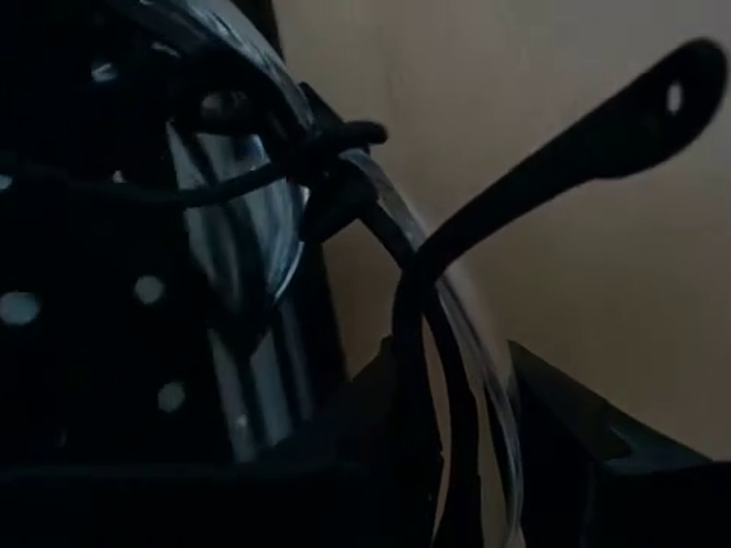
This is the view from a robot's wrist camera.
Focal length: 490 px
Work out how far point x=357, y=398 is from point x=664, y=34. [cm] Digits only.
10.9
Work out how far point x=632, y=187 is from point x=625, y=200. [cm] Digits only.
0.3
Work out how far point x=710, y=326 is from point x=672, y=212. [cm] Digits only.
2.9
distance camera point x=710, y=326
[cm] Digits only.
11.0
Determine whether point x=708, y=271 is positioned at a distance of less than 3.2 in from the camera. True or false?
false
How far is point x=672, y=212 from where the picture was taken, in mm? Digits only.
112
